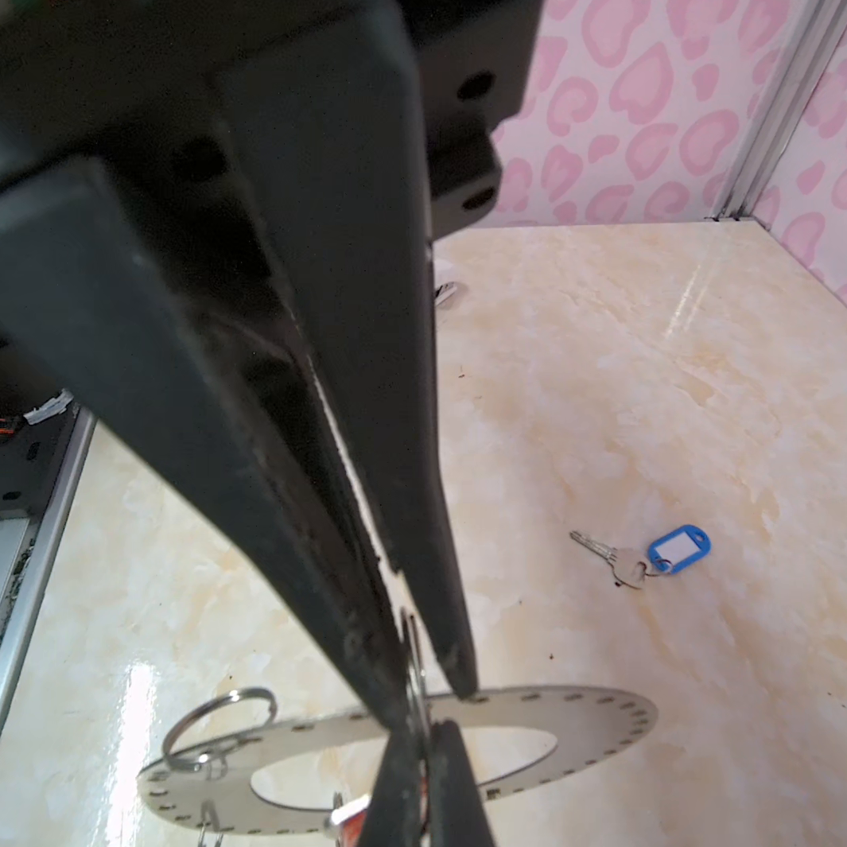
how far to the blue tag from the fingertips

31.3 cm.

